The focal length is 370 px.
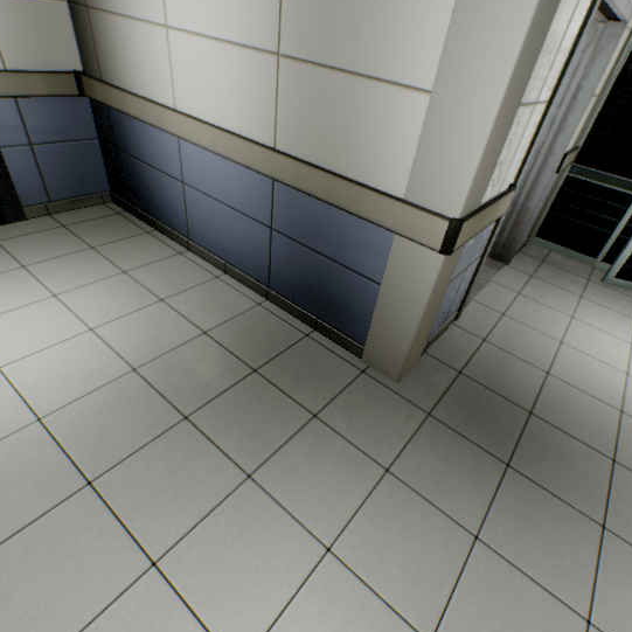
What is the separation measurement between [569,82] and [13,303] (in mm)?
4598

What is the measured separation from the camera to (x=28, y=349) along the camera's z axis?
92.1 inches

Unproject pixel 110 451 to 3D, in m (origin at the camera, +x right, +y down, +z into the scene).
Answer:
(-1.00, 0.67, 1.88)

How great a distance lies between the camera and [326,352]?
2602 mm

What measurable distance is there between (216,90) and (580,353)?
3.30 m

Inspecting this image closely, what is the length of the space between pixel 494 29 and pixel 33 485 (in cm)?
266

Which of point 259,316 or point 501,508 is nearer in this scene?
point 501,508

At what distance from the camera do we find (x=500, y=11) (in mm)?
1327

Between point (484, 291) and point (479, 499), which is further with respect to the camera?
point (484, 291)

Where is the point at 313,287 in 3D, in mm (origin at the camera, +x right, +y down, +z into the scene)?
(-8, -192, 2615)

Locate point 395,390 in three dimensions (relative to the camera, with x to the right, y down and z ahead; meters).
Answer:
(0.52, 0.49, 2.38)

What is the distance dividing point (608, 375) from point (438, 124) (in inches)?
94.7

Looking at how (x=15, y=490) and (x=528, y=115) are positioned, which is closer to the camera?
(x=15, y=490)

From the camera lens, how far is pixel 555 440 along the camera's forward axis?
7.20 ft

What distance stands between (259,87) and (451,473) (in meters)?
2.42

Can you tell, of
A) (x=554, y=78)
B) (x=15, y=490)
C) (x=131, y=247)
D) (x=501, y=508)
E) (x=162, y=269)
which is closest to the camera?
(x=15, y=490)

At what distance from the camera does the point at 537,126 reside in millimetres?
2148

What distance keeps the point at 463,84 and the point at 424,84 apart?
18cm

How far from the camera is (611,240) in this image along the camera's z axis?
13.2ft

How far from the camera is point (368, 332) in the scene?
2.42 metres

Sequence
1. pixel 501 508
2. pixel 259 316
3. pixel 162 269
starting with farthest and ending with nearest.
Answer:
1. pixel 162 269
2. pixel 259 316
3. pixel 501 508

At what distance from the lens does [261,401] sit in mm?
2212

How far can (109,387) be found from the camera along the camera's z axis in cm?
218
